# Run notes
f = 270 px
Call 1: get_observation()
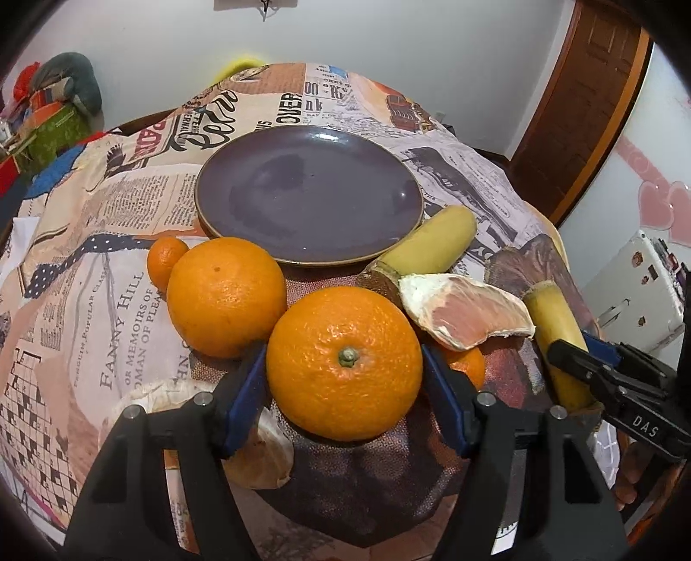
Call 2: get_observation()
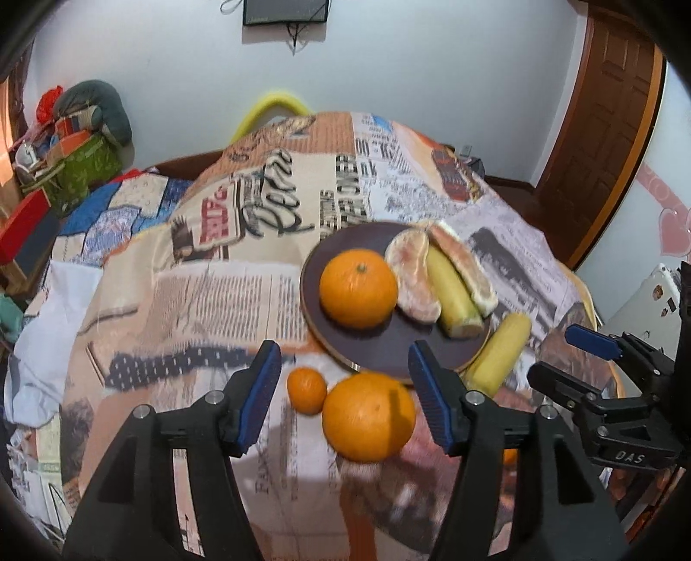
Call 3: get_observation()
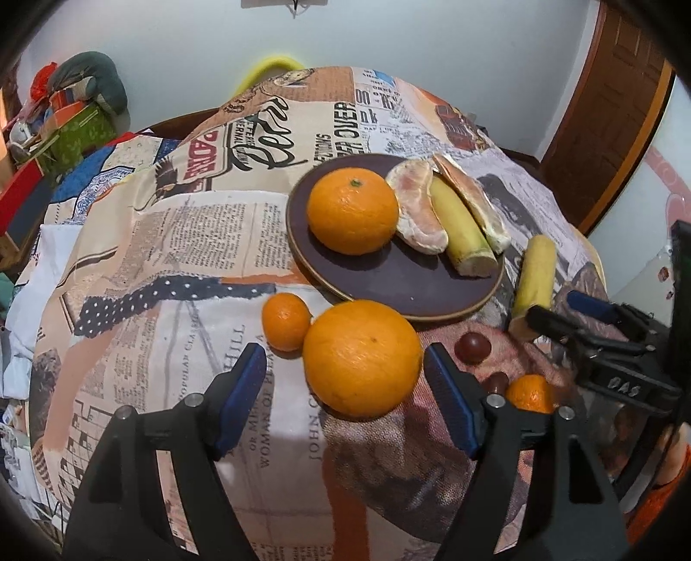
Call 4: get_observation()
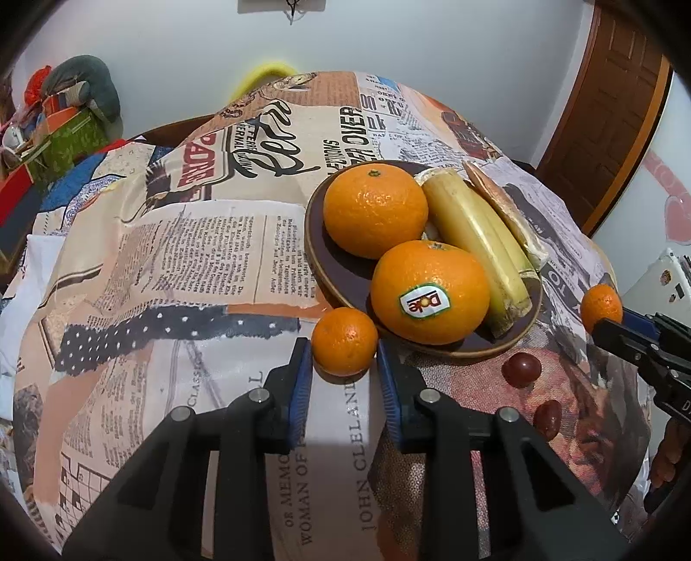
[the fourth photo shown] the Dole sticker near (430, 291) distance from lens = 10.5 cm
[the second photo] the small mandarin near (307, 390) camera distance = 16.4 cm
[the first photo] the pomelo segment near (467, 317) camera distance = 12.0 cm
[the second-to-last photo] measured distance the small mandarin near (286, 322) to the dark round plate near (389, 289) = 8.2 cm
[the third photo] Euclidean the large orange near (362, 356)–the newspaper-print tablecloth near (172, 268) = 15.0 cm
